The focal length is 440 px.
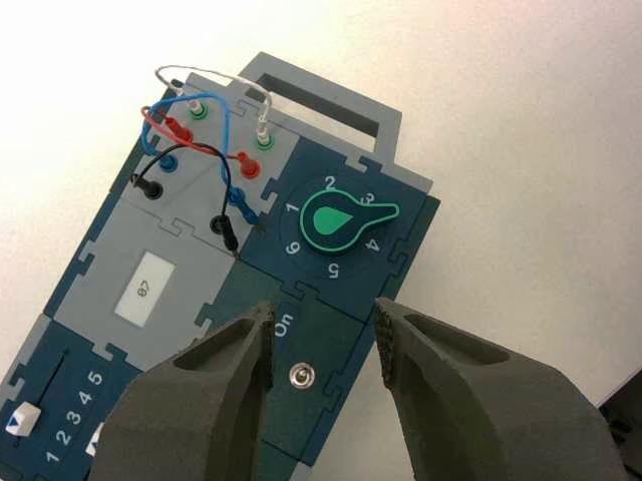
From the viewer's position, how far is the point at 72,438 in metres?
0.287

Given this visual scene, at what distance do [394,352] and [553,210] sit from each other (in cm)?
33.1

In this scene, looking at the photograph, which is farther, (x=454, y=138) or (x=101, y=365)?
(x=454, y=138)

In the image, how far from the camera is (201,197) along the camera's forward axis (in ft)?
1.018

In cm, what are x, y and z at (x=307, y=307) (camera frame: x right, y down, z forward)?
(-1.0, 4.6, 29.7)

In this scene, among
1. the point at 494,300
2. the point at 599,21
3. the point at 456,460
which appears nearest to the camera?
the point at 456,460

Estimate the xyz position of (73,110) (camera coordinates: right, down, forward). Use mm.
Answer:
(-246, -130, 417)

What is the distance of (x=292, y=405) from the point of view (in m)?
0.287

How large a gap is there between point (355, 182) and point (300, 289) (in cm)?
8.4

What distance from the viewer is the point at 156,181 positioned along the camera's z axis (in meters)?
0.312

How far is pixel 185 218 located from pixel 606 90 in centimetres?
38.9

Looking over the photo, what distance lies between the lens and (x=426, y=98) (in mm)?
409

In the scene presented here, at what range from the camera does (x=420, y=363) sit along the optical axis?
0.335 feet

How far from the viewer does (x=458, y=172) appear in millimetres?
398

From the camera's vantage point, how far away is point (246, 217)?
0.941 feet

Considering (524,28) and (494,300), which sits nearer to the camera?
(494,300)

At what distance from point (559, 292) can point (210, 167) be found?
0.308 meters

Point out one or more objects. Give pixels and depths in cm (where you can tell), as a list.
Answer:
- silver toggle switch (301, 377): 28.9 cm
- bottom slider (94, 442)
